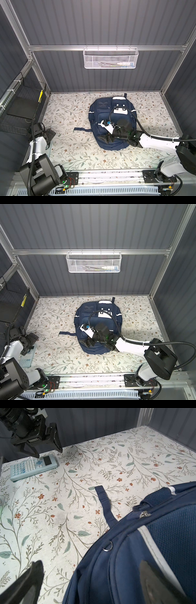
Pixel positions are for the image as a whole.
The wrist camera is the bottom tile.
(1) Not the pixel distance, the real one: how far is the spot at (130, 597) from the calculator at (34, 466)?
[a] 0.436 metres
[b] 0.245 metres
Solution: a
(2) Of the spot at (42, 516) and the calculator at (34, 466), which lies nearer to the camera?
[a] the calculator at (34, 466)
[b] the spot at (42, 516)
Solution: b
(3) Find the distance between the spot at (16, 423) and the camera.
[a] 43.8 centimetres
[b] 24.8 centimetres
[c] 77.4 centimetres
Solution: b
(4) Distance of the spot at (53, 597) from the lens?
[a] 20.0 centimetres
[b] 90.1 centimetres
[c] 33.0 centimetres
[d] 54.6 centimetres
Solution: a
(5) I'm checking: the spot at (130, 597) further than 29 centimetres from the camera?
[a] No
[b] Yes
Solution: a
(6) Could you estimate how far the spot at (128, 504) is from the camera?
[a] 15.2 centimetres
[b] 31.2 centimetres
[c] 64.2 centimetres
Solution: b
